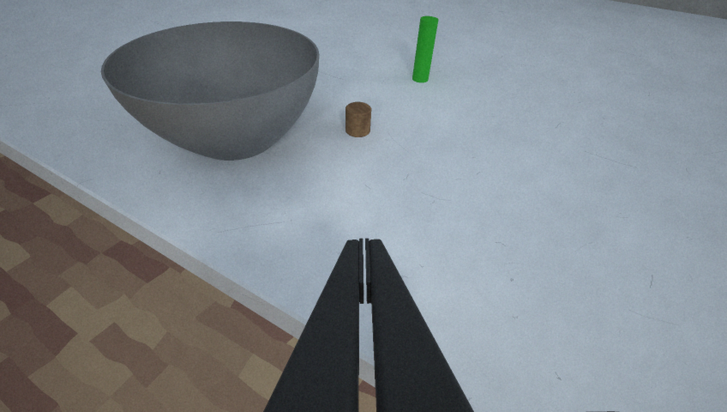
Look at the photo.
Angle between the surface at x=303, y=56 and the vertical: 15°
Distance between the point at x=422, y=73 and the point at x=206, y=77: 23 cm
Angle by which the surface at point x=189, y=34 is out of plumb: 7°
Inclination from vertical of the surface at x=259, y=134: 29°
